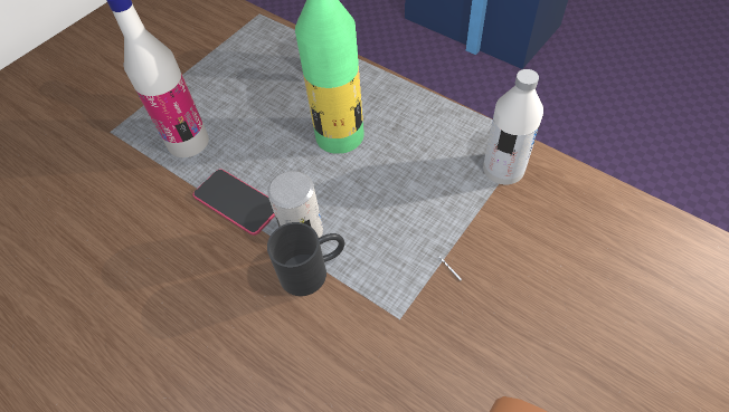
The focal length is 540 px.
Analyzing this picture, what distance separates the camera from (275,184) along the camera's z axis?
77.0 centimetres

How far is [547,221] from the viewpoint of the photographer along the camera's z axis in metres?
0.854

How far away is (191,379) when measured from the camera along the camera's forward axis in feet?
2.430

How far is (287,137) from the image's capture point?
98.4 centimetres

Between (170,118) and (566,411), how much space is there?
2.417 feet

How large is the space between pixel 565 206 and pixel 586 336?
0.726 ft

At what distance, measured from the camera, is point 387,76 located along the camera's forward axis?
1.062 m

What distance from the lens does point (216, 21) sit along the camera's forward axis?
46.80 inches

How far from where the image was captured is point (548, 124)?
2.170 metres

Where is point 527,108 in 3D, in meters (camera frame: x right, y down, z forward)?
(0.232, -0.139, 0.771)

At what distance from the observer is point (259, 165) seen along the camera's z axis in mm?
950

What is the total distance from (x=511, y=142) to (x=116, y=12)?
59.1 centimetres

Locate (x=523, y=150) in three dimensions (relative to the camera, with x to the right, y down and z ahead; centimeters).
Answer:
(24.5, -8.6, 83.0)

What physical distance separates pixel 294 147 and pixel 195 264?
27.1 centimetres

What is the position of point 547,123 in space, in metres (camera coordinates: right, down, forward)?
(0.735, -0.333, 2.173)

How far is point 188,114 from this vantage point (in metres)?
0.907
